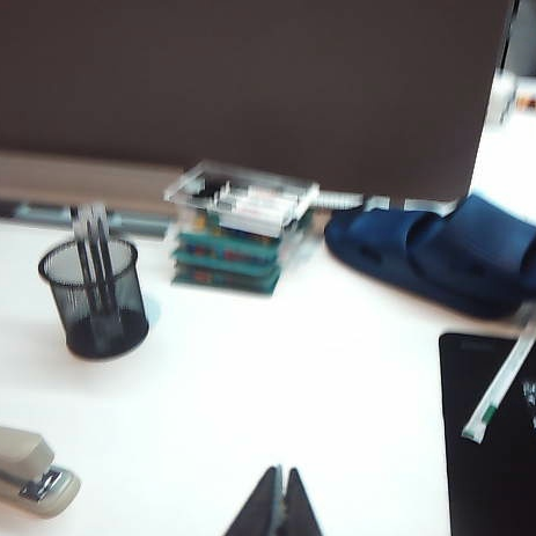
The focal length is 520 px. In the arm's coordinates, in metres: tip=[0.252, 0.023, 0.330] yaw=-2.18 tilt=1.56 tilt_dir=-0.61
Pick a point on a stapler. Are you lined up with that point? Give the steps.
Stapler: pixel (5, 463)
Where the gripper would land if lowered straight down: below the image
Gap right in the image ≈ -0.229 m
Gap up in the image ≈ 0.189 m
Image right, in the arm's axes = (cos(yaw), sin(yaw)) = (cos(-2.18), sin(-2.18)) = (-0.572, -0.820)
Image up, in the arm's axes = (-sin(yaw), cos(yaw)) = (0.820, -0.572)
Move = gap right * image right + gap up * image up = -0.229 * (-0.572, -0.820) + 0.189 * (0.820, -0.572) = (0.286, 0.080) m
Target = tip + move = (0.252, 0.023) + (0.286, 0.080) = (0.538, 0.103) m
Distance to move = sqrt(0.286^2 + 0.080^2) = 0.297 m
Lined up (within 0.02 m)? 0.297 >= 0.02, so no
